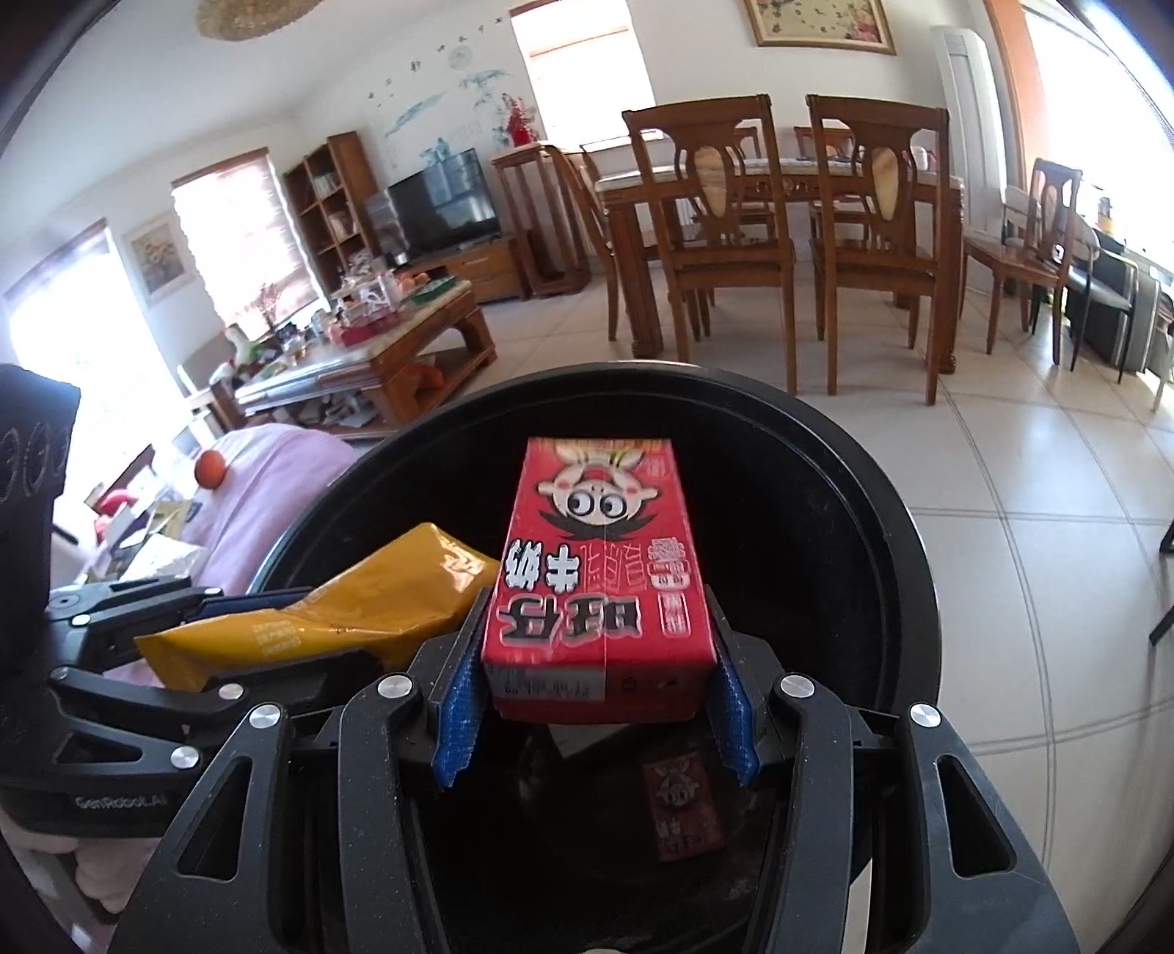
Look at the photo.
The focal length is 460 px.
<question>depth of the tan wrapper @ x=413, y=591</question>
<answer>Roughly 15.2 centimeters from the viewpoint.</answer>
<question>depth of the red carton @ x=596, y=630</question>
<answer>Roughly 9.5 centimeters from the viewpoint.</answer>
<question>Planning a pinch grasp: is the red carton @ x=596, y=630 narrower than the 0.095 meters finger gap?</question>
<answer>yes</answer>
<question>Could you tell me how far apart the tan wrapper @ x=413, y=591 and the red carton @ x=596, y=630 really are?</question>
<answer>They're about 8.6 centimeters apart.</answer>
